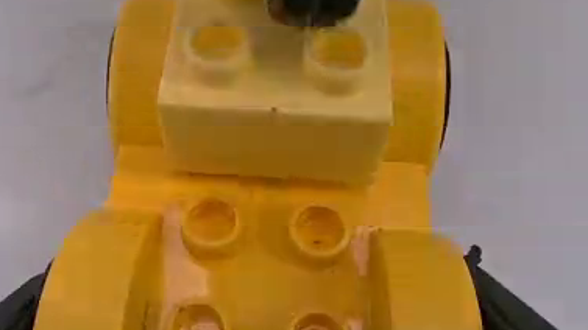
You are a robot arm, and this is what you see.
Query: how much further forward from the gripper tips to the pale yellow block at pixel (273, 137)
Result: About 0.6 cm.
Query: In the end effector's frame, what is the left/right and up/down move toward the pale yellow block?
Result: It needs 0.3 cm right and 2.7 cm up.
